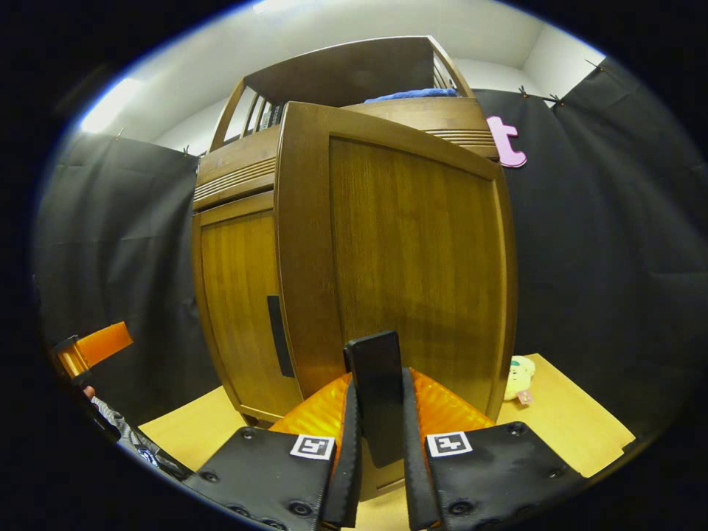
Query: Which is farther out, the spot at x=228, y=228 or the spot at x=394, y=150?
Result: The spot at x=228, y=228.
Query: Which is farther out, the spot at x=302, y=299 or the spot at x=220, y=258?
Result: The spot at x=220, y=258.
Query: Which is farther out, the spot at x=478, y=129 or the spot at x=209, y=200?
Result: The spot at x=209, y=200.
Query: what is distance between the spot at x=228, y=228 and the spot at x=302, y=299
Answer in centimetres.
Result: 33.9 centimeters.
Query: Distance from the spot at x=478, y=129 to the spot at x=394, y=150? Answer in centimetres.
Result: 21.5 centimeters.
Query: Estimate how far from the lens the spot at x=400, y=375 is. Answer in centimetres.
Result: 12.5 centimeters.
